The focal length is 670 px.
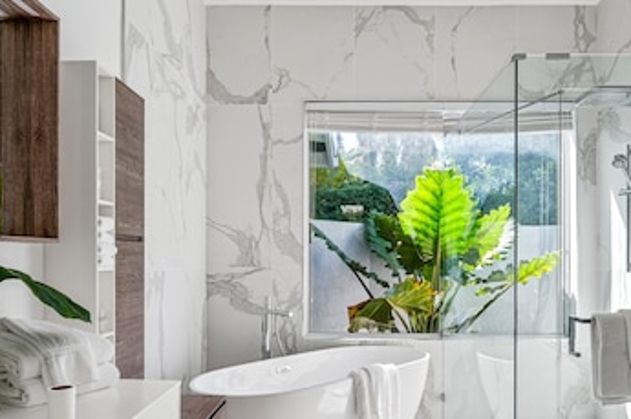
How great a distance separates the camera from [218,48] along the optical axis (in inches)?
177

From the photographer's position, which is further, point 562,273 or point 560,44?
point 560,44

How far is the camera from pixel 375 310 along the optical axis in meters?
4.52

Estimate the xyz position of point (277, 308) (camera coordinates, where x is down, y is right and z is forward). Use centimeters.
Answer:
(65, -25, 437)

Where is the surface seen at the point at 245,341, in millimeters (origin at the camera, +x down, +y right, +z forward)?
(863, -454, 4348)

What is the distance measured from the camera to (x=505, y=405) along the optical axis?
9.70 ft

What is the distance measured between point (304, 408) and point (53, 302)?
5.81 ft

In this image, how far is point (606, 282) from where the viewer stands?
265 centimetres

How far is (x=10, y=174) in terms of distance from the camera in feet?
5.98

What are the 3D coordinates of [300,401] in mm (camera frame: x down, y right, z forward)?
(875, -67, 3011)

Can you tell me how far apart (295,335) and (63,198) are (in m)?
2.48

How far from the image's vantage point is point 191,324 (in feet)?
12.9

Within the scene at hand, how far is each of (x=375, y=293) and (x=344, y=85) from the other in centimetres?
142

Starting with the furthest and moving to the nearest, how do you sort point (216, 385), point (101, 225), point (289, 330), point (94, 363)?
point (289, 330), point (216, 385), point (101, 225), point (94, 363)

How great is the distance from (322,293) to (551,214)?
2.14 m

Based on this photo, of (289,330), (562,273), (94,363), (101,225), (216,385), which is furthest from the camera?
(289,330)

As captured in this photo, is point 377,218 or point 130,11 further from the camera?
point 377,218

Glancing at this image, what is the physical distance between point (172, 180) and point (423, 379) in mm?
1808

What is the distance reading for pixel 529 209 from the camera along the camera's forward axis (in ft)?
9.30

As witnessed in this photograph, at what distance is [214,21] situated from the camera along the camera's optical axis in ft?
14.7

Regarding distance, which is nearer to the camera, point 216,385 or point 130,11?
point 130,11

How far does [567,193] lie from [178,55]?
2157 millimetres

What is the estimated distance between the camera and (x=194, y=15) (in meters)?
4.15
